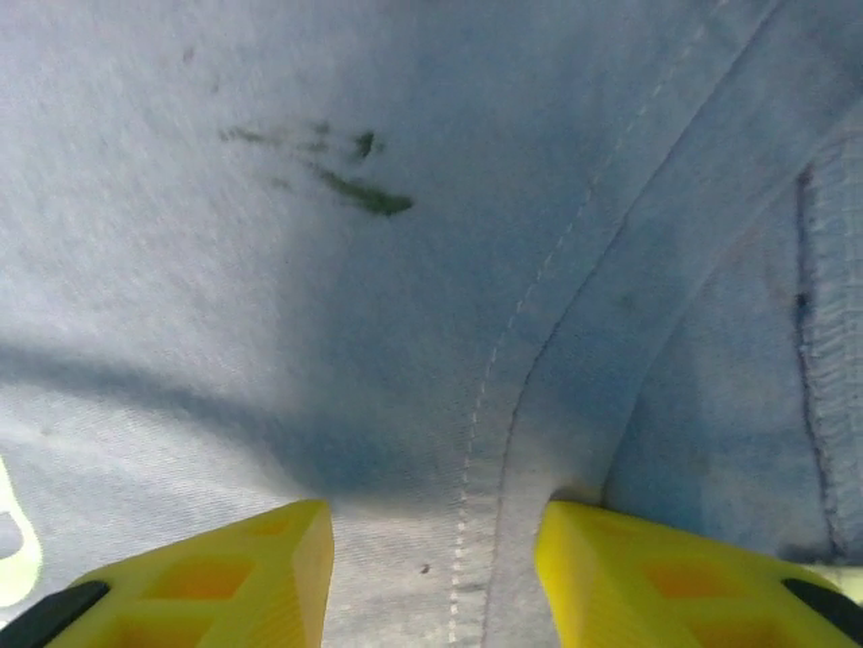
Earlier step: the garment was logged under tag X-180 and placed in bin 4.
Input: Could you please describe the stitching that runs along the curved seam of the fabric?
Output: It is a dashed line of pale stitches that follows the curve of the seam.
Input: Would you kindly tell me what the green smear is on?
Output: The green smear is on the blue fabric.
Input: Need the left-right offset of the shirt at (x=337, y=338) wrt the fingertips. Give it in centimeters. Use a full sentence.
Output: The lateral move that lines the hand up with the shirt at (x=337, y=338) is 1.8 cm to the left.
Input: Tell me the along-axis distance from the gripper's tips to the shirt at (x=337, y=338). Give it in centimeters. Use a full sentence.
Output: Measured along the approach axis, the fingertips are short of the shirt at (x=337, y=338) by 1.2 cm.
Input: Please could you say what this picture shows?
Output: It shows a close-up of creased blue fabric with stitched seams and a few marks, with two yellow gripper fingers at the bottom.
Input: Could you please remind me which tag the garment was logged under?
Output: Tag X-180
